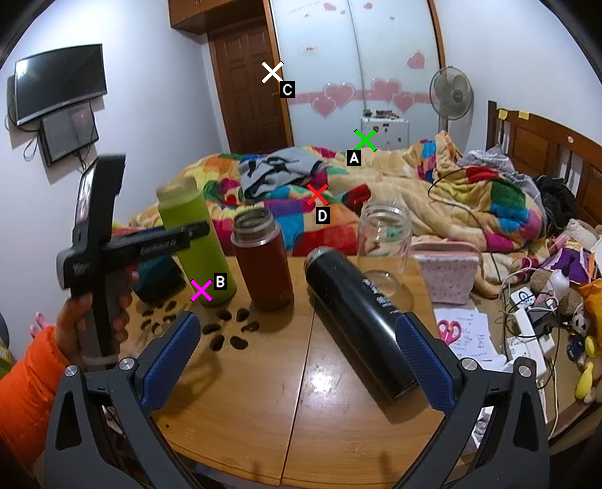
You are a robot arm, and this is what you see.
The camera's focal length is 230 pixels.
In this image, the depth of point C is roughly 212.5 centimeters.
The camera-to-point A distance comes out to 156.5 centimeters.
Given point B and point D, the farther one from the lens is point D.
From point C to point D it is 242.1 centimeters.
